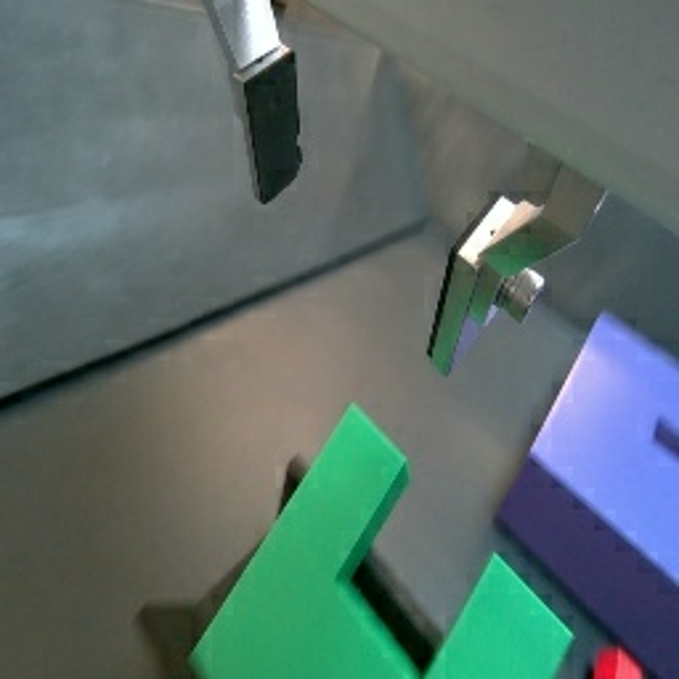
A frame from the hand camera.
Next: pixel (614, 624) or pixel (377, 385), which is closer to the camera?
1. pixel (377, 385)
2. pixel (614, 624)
2. pixel (614, 624)
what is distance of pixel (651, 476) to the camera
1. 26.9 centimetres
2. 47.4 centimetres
1. 26.9 centimetres
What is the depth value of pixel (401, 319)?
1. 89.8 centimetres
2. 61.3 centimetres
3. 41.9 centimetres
3. 41.9 centimetres
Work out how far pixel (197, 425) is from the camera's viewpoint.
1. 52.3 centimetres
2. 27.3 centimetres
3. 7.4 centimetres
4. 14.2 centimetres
2. 27.3 centimetres
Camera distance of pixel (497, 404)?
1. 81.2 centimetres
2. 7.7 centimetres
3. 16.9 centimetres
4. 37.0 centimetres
4. 37.0 centimetres
